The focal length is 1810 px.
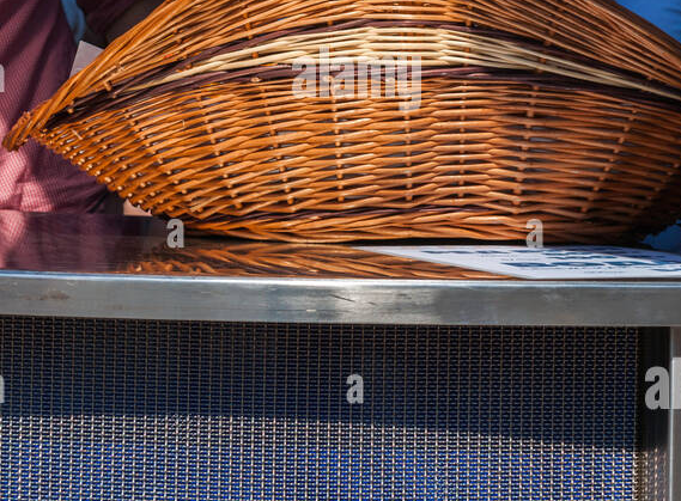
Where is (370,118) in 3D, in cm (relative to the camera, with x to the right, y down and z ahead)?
(3, -11, 154)

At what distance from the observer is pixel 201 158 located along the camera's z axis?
164 cm

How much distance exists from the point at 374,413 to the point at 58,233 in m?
0.45

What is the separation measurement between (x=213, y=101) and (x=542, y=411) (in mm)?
394

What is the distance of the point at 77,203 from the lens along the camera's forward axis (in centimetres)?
236

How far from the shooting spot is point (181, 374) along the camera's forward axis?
147 cm

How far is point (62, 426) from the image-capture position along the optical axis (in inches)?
58.5

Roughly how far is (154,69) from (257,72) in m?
0.11

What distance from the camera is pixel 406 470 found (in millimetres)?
1474

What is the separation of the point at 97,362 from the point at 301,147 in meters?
0.27

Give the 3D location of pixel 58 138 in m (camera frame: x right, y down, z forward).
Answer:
(-0.27, -0.11, 1.71)

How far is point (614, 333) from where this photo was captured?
4.77 ft

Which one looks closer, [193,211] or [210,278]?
[210,278]

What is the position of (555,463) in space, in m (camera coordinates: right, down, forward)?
(0.18, 0.17, 1.49)

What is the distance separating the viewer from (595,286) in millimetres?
1372

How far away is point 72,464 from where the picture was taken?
1.49 metres

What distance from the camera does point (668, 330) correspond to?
1.40 meters

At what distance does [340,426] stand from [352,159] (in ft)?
0.81

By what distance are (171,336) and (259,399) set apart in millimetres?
86
